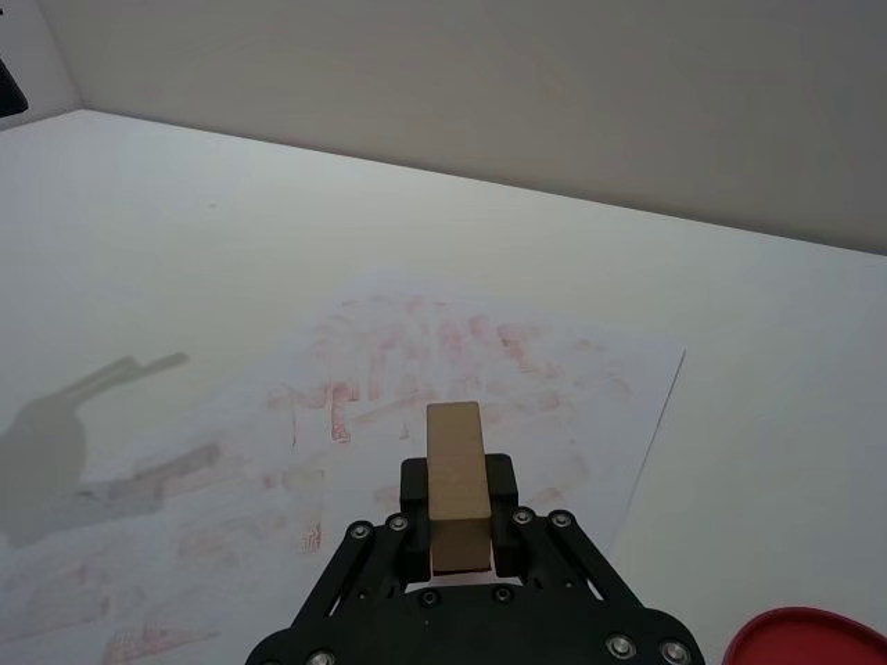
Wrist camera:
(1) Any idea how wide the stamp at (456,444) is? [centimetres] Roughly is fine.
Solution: 2 centimetres
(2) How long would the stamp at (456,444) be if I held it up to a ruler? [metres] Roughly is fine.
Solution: 0.05 metres
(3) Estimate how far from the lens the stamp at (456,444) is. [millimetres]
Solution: 175 millimetres
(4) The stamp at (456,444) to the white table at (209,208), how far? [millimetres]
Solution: 381 millimetres
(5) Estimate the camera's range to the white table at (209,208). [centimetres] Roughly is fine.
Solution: 46 centimetres
